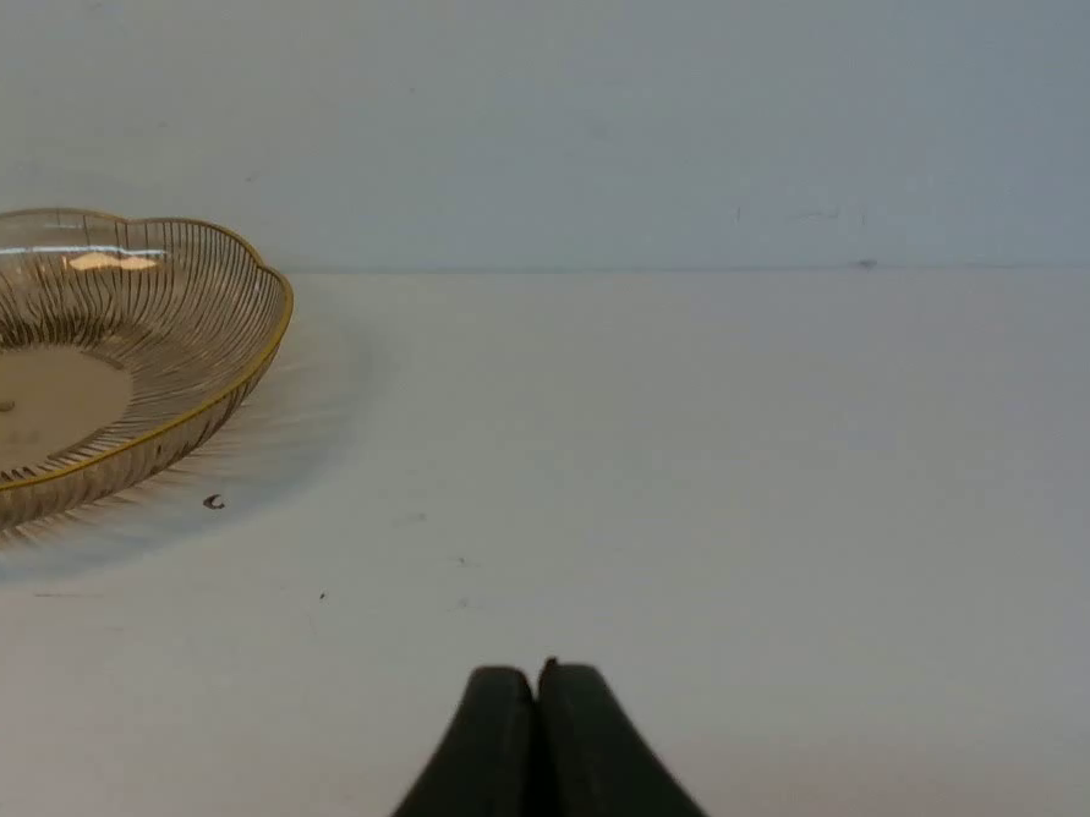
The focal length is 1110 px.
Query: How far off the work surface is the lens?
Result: The camera is at 9.2 in.
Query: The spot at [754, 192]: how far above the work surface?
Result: Its height is 1.5 in.
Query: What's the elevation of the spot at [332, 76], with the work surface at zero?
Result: It's 4.0 in up.
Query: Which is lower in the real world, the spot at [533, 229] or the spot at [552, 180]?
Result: It's the spot at [533, 229].
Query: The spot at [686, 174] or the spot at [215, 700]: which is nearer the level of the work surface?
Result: It's the spot at [215, 700].
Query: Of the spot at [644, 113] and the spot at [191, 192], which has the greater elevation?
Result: It's the spot at [644, 113].
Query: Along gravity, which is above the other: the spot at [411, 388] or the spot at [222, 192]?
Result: The spot at [222, 192] is higher.
